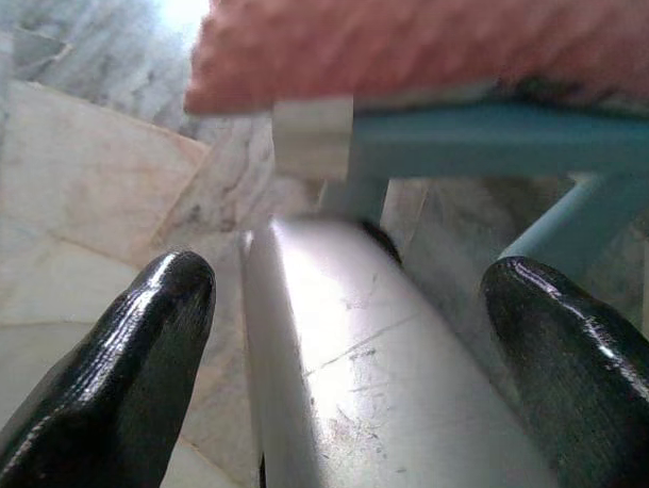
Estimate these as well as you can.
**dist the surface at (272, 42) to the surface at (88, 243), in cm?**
45 cm

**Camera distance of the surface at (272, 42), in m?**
0.23 m

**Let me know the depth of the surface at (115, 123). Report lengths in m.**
0.65 m

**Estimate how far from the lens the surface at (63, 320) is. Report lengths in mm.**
516 mm

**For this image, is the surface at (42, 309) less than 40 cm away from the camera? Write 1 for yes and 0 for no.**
0

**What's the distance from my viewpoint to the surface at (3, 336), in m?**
0.50 m

